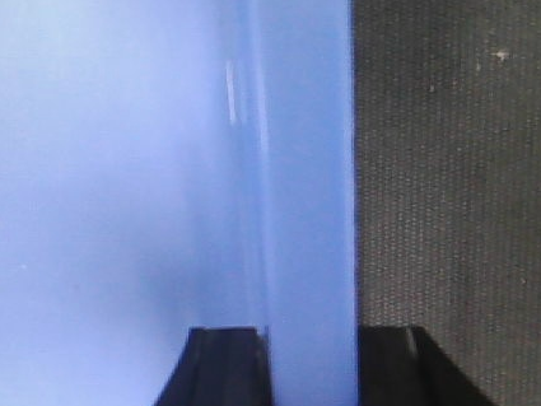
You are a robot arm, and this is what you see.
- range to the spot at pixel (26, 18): 0.15m
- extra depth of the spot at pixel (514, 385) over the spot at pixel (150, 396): 0.04m
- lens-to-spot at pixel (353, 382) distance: 0.09m
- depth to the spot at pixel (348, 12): 0.08m
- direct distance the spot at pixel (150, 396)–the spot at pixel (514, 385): 0.12m
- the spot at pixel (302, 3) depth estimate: 0.08m
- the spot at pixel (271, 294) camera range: 0.09m
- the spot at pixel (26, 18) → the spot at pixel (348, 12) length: 0.10m
